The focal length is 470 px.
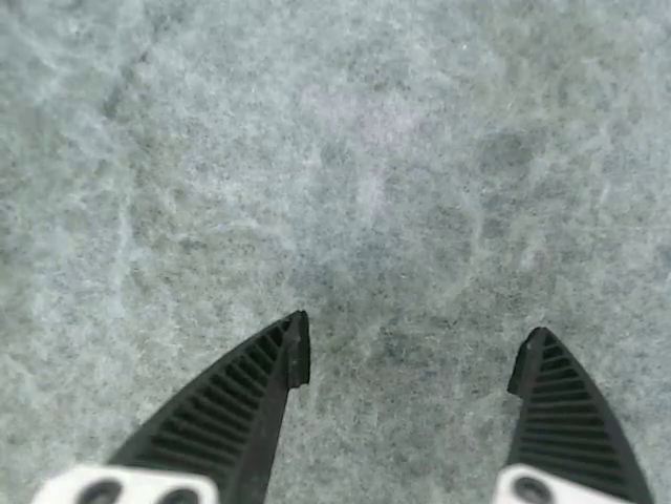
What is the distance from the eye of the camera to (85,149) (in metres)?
0.137

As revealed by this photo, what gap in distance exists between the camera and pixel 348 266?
144 millimetres

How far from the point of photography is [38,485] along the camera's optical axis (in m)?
0.138

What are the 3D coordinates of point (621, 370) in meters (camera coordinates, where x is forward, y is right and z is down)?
(0.152, 0.092, 0.039)

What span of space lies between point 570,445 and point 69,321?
0.131 metres

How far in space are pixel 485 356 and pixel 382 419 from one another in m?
0.038

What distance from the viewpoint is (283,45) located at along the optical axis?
0.461ft

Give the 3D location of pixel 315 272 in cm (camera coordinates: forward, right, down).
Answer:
(14.3, -0.5, 0.7)

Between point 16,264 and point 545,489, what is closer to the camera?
point 545,489

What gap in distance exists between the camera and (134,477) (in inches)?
2.85

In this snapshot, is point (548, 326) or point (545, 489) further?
point (548, 326)

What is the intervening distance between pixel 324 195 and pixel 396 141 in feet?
0.090

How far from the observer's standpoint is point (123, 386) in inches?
5.50

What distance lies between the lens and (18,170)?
0.136 metres

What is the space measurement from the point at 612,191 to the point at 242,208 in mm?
115

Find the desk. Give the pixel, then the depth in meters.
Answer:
(398, 158), 0.144 meters

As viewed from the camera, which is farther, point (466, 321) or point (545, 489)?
point (466, 321)

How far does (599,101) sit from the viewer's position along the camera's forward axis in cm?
14.9
